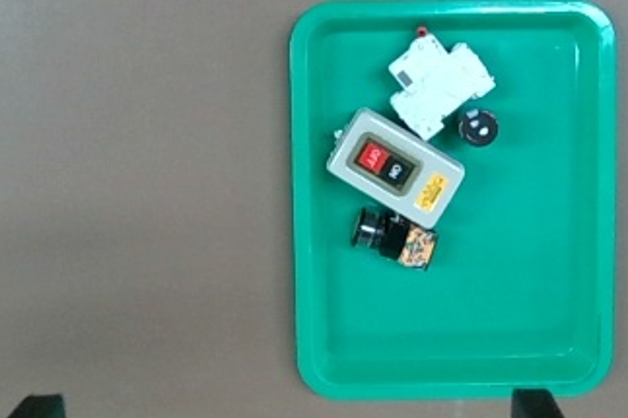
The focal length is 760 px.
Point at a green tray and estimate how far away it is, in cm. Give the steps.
Position in the image: (510, 312)
Endpoints: (451, 1), (458, 396)
Size in pixels = sqrt((458 - 451)^2 + (396 - 1)^2) = 395 px
Physical size ≈ 32.7 cm
Depth = focal length * physical size / size in pixels = 760 * 32.7 / 395 = 62.9 cm
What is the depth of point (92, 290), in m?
0.65
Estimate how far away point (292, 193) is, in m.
0.64
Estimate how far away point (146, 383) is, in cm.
65.2
